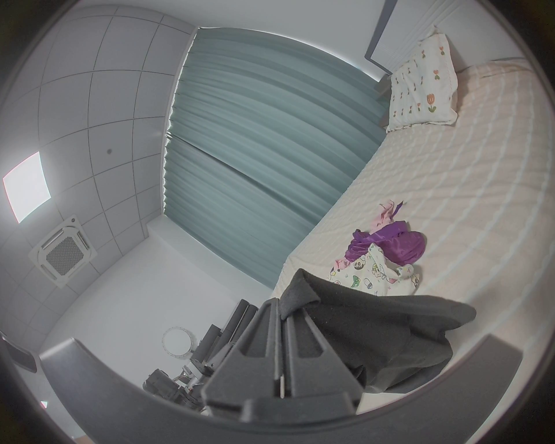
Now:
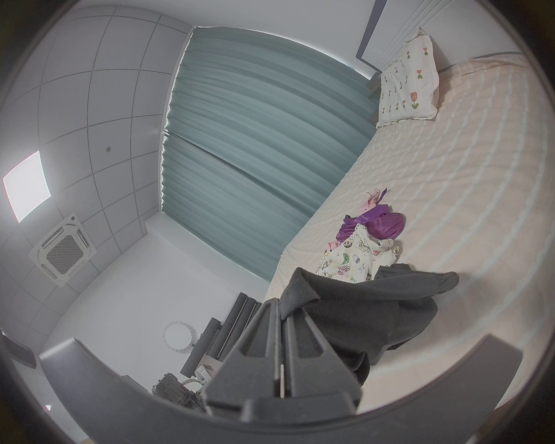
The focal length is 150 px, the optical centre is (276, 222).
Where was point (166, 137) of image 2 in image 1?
[168, 140]
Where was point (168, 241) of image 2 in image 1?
[170, 245]
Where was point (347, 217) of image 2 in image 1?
[357, 231]
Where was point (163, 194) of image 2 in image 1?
[165, 197]
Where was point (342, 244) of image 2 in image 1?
[352, 265]
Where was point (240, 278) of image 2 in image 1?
[241, 285]
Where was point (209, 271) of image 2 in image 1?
[210, 277]
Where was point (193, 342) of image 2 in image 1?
[192, 348]
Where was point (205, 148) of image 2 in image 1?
[207, 151]
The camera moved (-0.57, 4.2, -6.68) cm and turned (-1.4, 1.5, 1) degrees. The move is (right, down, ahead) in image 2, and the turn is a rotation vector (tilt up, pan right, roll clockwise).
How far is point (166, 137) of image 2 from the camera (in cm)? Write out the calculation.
Match in image 1: (168, 140)
Lens distortion: too large to triangulate
Depth ~ 182.0 cm
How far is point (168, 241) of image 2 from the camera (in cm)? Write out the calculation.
Match in image 1: (170, 245)
Lens distortion: too large to triangulate
Depth ~ 245.6 cm
